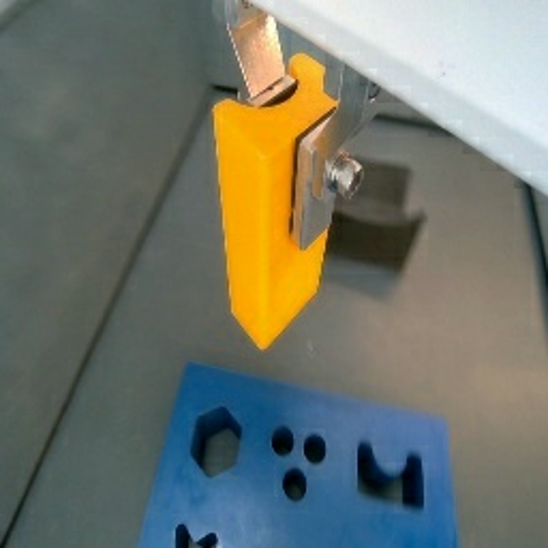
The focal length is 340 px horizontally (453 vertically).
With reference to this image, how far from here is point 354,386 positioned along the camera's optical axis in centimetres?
34.3

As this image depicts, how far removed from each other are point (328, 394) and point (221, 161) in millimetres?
200

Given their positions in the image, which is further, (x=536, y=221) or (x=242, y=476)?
(x=536, y=221)

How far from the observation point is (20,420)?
0.304 m

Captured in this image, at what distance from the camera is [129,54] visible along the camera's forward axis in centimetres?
45.7

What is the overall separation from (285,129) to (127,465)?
0.953ft

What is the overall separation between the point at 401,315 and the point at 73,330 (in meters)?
0.357

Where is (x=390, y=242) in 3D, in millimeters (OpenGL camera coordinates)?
(140, 29, -380)

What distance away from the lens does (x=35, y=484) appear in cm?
30.6

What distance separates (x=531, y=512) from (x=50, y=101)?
0.567m

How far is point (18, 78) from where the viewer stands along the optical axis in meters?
0.352

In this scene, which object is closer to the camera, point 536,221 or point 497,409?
point 497,409

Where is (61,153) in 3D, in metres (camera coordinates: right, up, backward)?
(-0.230, 0.103, -0.370)

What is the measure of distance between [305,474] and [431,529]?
0.313ft

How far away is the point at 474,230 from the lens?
43.2 centimetres

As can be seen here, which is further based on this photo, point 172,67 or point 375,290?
point 172,67

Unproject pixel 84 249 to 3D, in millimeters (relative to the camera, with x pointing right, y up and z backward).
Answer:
(-204, 23, -372)

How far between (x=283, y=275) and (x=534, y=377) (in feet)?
1.094

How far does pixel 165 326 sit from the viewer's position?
37.7cm

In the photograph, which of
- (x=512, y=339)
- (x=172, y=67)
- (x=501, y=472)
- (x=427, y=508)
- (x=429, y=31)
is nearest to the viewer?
(x=429, y=31)

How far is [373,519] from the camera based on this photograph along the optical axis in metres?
0.247

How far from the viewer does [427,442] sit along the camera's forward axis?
0.887 feet

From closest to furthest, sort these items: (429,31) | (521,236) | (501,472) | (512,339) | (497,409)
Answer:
(429,31)
(501,472)
(497,409)
(512,339)
(521,236)
